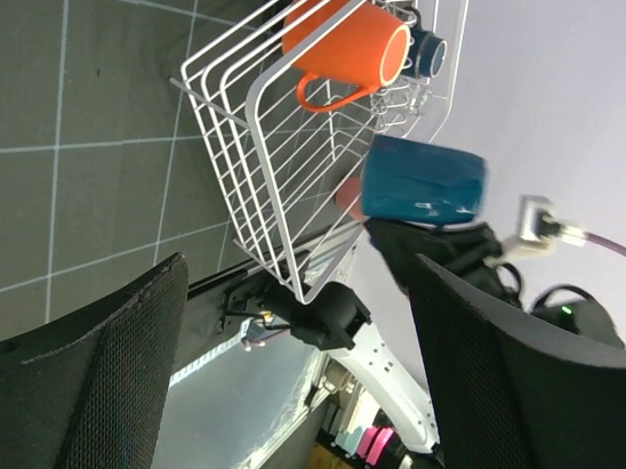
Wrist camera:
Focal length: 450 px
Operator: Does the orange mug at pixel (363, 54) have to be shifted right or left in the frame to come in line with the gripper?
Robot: Left
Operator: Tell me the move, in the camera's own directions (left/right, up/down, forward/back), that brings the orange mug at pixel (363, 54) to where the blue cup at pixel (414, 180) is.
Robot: 4.8 centimetres to the right; 11.3 centimetres down; 1.6 centimetres forward
